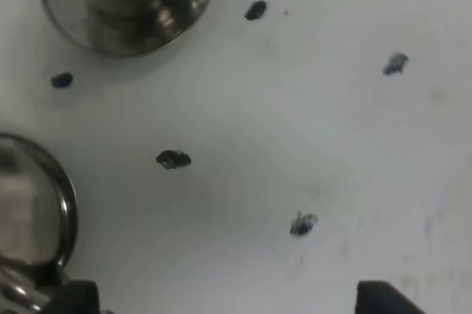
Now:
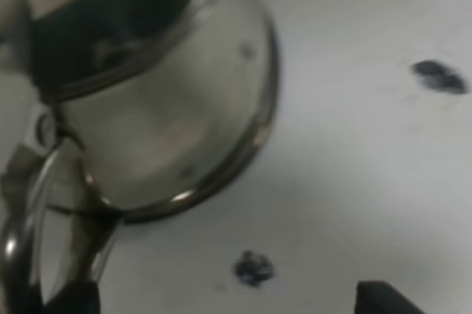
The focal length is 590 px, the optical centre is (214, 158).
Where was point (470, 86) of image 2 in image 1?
[192, 157]
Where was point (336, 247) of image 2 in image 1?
[146, 287]
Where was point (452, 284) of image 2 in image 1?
[216, 283]
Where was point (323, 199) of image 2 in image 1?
[129, 260]
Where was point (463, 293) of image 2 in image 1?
[224, 286]
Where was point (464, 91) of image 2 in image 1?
[190, 161]
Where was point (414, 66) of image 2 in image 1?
[157, 157]
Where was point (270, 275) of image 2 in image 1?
out of view
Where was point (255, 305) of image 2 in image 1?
out of view
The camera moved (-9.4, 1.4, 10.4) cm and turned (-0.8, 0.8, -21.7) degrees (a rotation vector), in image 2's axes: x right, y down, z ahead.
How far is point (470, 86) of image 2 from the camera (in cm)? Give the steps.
Same point in image 1: (192, 157)
Lens distortion: small
With the camera's turn undone = (192, 157) rotated by (0.8, -0.8, 21.7) degrees = (187, 139)
Parallax in x = 187 - 470 = -283 px
Pixels from centre = 187 - 214 = -27 px
Depth = (focal length * move right - pixels from centre * move ahead) / parallax = (590 * (-9.4) - (-27) * 10.4) / (-283) = (-5546 - (-280.8)) / (-283) = -5265.2 / (-283) = 18.6 cm
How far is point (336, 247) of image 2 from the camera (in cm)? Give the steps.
Same point in image 1: (146, 287)
Lens distortion: small
With the camera's turn undone = (146, 287) rotated by (0.8, -0.8, 21.7) degrees = (97, 243)
Parallax in x = 97 - 336 = -239 px
Pixels from centre = 97 - 214 = -117 px
Depth = (focal length * move right - pixels from centre * move ahead) / parallax = (590 * (-9.4) - (-117) * 10.4) / (-239) = (-5546 - (-1216.8)) / (-239) = -4329.2 / (-239) = 18.1 cm
